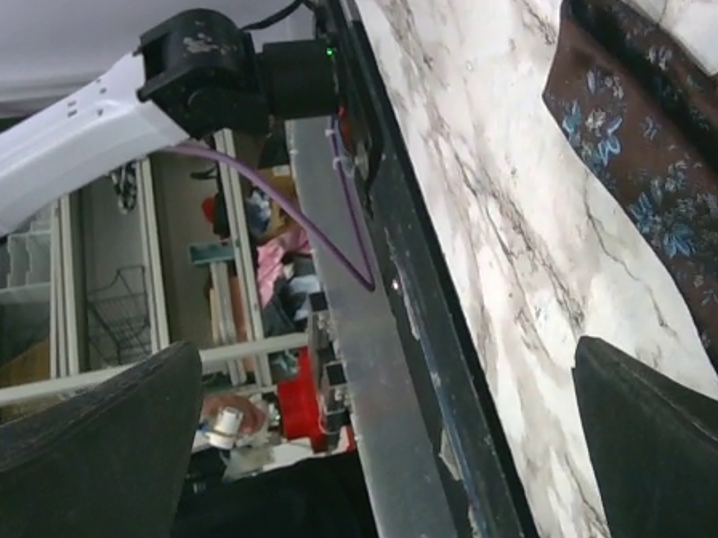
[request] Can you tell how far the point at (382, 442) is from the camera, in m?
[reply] 0.682
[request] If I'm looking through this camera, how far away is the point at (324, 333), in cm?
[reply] 99.6
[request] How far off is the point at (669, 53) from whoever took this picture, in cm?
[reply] 14.2
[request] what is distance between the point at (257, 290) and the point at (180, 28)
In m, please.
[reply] 1.851
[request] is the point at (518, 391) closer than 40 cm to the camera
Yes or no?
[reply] yes
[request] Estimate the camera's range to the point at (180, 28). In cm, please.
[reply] 47.5
